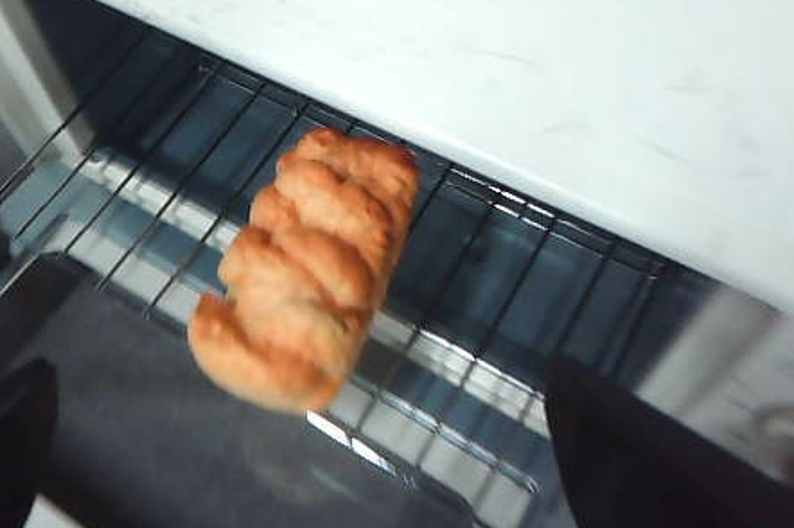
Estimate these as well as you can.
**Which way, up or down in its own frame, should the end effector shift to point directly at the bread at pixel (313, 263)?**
Down.

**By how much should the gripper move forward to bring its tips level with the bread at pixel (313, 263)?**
About 12.6 centimetres.

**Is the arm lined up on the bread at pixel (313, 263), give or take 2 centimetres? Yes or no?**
No.

